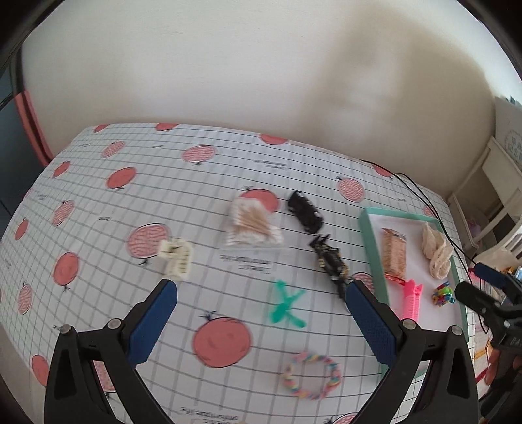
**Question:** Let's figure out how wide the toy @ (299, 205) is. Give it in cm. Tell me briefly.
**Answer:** Around 3.3 cm across.

